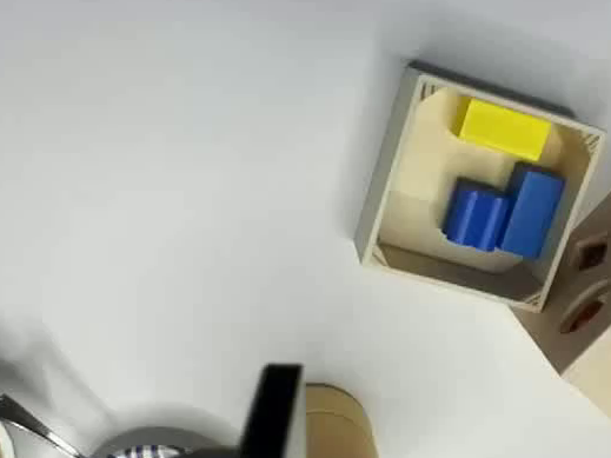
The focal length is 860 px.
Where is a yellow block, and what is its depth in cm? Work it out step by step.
Position in the image: (496, 127)
Edges: (461, 116), (545, 142)
Size in pixels = sqrt((545 - 461)^2 + (142 - 116)^2) = 88 px
Real size: about 6.1 cm
Depth = focal length * real size / size in pixels = 860 * 6.1 / 88 = 59.6 cm
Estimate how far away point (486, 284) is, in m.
0.628
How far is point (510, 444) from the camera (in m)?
0.713
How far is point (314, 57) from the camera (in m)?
0.592
